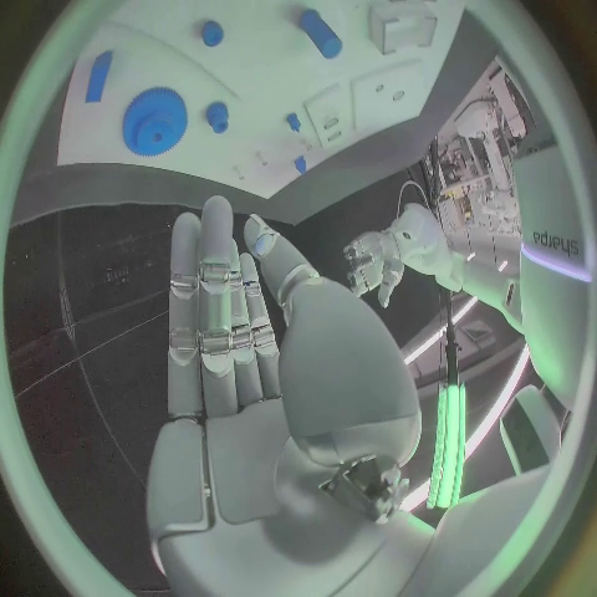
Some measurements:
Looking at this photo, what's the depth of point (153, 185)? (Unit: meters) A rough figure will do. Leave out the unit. 0.16
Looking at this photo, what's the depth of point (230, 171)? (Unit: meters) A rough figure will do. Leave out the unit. 0.23
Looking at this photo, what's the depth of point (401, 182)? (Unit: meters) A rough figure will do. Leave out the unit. 0.66
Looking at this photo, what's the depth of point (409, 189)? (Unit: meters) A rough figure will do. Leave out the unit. 0.63
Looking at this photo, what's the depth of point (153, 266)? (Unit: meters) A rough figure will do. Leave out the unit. 0.56
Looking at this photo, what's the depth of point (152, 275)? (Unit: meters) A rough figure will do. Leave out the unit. 0.55
